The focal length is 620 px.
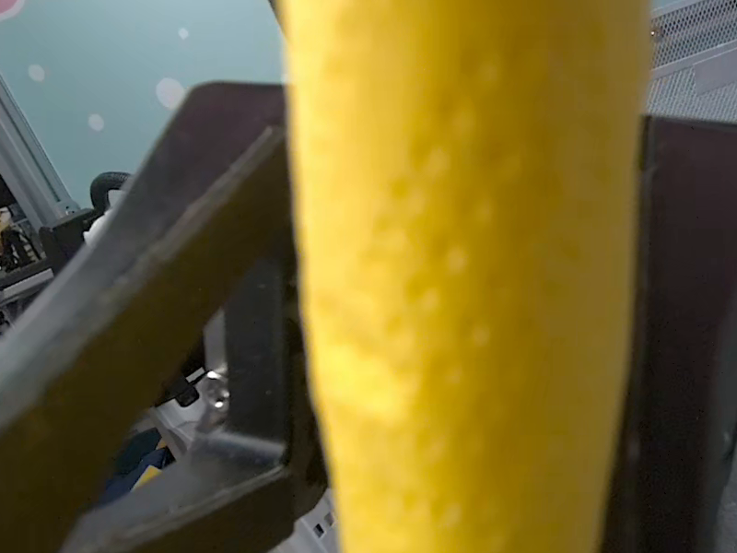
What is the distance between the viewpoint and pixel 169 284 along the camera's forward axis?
0.218 feet

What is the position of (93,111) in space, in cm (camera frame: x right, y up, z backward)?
(-26.7, 15.5, -71.7)

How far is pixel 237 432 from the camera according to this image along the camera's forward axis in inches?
3.97

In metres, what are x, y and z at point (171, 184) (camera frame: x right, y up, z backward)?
(-0.021, 0.009, -0.076)

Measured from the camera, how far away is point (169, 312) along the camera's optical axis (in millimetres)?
66

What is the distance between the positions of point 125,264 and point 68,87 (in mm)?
721

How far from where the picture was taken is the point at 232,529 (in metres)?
0.084

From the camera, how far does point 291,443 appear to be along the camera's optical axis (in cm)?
9.7

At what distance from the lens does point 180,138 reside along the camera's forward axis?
0.084m

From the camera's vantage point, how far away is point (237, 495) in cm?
8.7

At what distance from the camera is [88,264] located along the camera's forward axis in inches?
2.60

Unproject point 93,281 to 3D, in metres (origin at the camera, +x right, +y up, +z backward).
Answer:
(-0.024, -0.001, -0.064)

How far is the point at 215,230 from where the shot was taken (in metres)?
0.072

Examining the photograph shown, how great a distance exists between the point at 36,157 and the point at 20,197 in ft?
0.138
